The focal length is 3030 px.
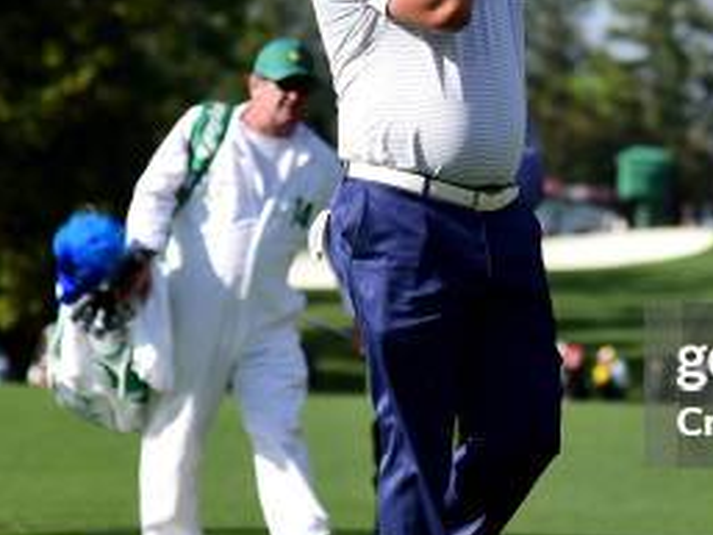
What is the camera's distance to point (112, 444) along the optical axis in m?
26.8

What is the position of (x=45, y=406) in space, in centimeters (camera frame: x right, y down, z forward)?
(-316, 141, 3113)

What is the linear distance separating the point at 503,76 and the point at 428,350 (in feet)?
2.33

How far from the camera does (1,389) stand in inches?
1337

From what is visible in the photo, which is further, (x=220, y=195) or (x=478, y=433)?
(x=220, y=195)

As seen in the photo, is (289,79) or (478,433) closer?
(478,433)

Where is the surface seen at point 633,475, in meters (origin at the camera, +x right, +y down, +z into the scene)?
(2.31, 1.74, 25.27)

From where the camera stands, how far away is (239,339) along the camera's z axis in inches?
477

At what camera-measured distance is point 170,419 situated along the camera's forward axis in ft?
39.6

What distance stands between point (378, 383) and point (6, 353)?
5024cm

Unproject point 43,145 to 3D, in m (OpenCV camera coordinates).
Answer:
(-5.72, -2.23, 55.65)

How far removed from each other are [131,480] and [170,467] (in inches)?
422

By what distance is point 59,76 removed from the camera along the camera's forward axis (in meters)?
56.0

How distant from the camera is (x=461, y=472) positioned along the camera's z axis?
7.79m

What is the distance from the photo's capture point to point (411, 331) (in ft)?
24.7

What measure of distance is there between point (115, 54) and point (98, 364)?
147ft

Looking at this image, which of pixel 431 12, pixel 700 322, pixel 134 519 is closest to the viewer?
pixel 431 12

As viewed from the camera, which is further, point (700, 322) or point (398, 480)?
point (700, 322)

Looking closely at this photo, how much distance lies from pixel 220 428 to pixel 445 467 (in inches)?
869

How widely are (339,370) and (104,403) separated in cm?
5315

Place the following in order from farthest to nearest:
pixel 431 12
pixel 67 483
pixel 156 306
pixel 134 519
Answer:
pixel 67 483
pixel 134 519
pixel 156 306
pixel 431 12

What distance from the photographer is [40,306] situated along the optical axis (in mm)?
55244

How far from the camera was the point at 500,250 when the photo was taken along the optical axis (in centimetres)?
756
